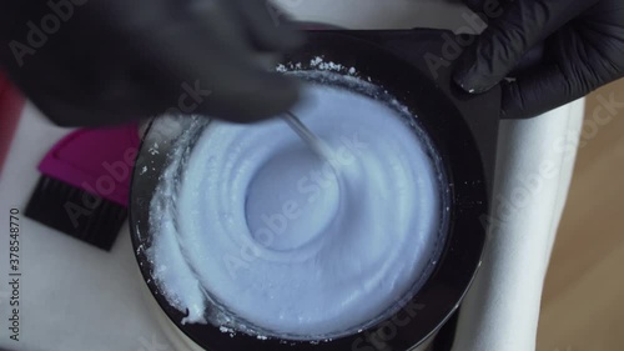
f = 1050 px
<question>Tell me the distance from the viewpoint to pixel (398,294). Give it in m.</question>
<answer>0.447 meters.</answer>
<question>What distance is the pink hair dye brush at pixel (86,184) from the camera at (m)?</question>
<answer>Close to 0.526 meters.</answer>
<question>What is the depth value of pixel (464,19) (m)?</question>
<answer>The depth is 0.545 meters.</answer>
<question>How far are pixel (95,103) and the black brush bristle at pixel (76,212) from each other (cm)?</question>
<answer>My estimate is 15.9 centimeters.</answer>
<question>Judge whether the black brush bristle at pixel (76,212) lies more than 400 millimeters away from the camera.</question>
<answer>Yes</answer>
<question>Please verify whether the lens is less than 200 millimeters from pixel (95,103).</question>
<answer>No</answer>
